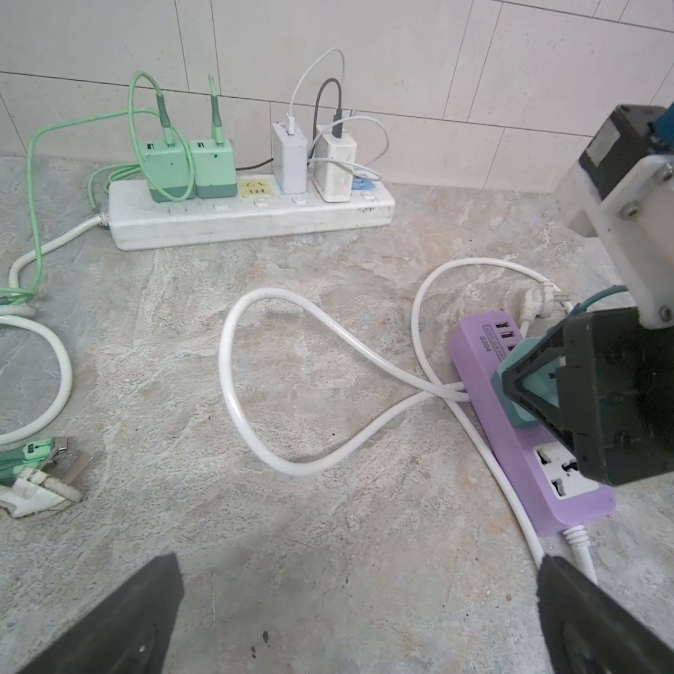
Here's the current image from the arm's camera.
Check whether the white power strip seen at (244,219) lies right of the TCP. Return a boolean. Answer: false
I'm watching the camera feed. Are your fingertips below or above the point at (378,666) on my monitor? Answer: above
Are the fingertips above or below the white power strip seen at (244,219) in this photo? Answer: below
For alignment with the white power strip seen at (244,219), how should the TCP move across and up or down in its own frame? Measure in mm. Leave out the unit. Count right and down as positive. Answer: -112, -32
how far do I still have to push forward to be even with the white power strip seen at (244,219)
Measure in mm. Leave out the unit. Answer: 351
